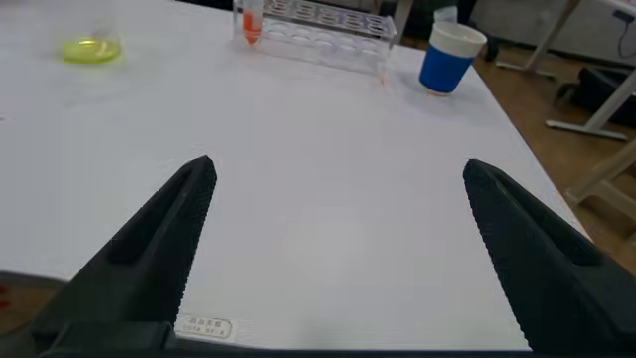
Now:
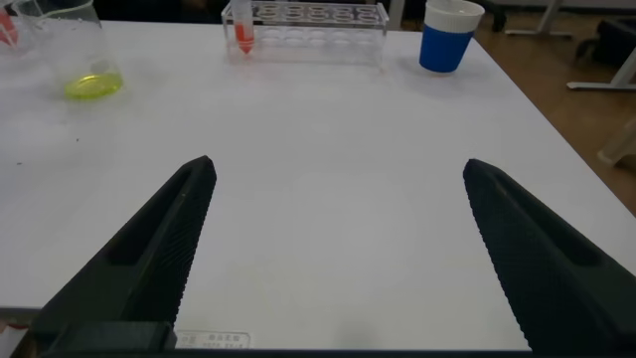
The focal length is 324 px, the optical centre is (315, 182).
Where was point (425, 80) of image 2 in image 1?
[423, 96]
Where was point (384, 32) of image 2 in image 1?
[390, 44]
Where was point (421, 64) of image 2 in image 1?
[421, 81]
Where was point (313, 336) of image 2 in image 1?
[294, 330]
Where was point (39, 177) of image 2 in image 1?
[23, 136]
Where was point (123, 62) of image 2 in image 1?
[124, 32]
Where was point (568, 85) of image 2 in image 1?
[547, 122]
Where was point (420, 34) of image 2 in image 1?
[424, 52]
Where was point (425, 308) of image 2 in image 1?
[404, 315]
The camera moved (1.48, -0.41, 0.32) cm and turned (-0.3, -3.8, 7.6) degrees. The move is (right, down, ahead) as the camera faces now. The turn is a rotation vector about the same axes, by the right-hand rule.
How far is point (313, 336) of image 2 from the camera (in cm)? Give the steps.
Match in image 1: (294, 330)
Lens distortion: small
With the camera's turn undone = (294, 330) rotated by (0.3, 3.8, -7.6) degrees = (335, 328)
Shift in x = 335 − 313 = 22 px
Pixels from centre = 335 − 315 = 20 px
Depth = (focal length × move right − pixels from centre × move ahead) / shift = (324 × 1.48 − 20 × 0.32) / 22 = (479.52 − 6.4) / 22 = 473.12 / 22 = 21.5 cm
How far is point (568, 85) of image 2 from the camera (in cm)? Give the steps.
Match in image 1: (547, 122)
Lens distortion: small
With the camera's turn undone = (547, 122) rotated by (0.3, 3.8, -7.6) degrees = (571, 84)
Shift in x = 571 − 568 = 3 px, too small to triangulate
Estimated depth ≈ 198.7 cm
